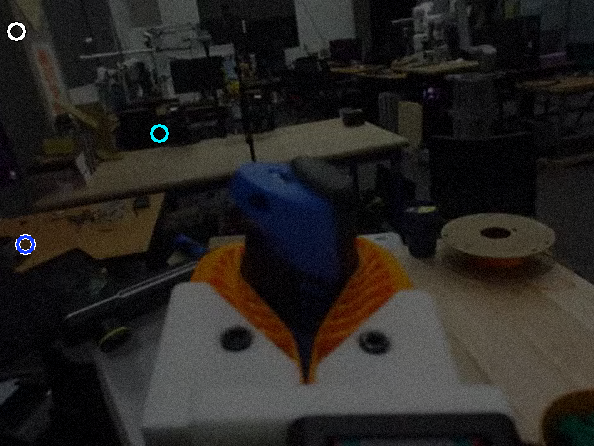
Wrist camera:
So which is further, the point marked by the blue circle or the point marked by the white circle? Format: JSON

{"estimate": "point marked by the white circle"}

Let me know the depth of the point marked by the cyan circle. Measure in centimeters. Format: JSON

{"estimate_cm": 313}

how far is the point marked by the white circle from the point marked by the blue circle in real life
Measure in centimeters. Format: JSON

{"estimate_cm": 214}

